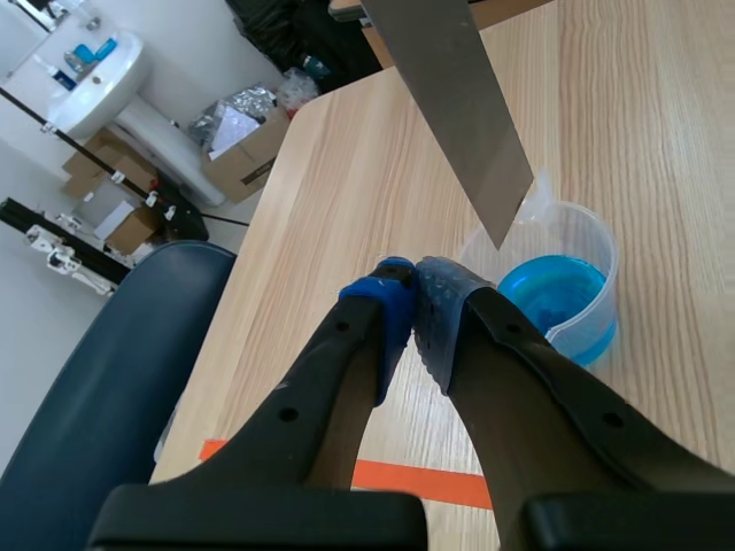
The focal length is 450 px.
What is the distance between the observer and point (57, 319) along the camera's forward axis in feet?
5.264

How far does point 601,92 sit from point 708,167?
0.428ft

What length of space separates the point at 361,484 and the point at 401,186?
0.301 metres

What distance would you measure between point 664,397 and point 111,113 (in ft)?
7.181

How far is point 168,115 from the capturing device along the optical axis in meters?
2.145

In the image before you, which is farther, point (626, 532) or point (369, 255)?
point (369, 255)

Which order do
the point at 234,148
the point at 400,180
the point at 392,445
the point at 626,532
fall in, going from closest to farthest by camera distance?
1. the point at 626,532
2. the point at 392,445
3. the point at 400,180
4. the point at 234,148

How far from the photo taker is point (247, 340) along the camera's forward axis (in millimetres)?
491

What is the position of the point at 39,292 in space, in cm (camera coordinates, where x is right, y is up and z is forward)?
(-117.9, -3.0, 158.9)

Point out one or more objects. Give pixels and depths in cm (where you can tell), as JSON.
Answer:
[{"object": "plate", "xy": [453, 103], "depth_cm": 14.9}, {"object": "beaker", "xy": [559, 301]}]

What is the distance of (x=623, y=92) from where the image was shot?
0.397 metres

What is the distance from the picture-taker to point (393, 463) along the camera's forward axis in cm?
33.3

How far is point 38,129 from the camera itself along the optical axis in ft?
6.867

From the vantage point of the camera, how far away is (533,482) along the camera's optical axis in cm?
7.8

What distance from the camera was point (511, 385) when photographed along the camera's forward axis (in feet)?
0.285

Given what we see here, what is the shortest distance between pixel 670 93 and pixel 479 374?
0.394m

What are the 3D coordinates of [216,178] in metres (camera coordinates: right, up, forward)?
(-0.749, 0.509, 2.179)

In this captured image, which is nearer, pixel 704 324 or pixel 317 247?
pixel 704 324
